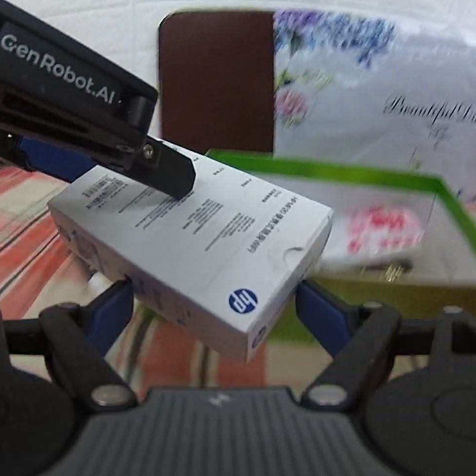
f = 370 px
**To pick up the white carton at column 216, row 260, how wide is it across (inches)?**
2.6 in

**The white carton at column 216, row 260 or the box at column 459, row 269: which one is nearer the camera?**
the white carton

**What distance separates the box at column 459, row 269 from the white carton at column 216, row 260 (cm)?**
26.9 cm

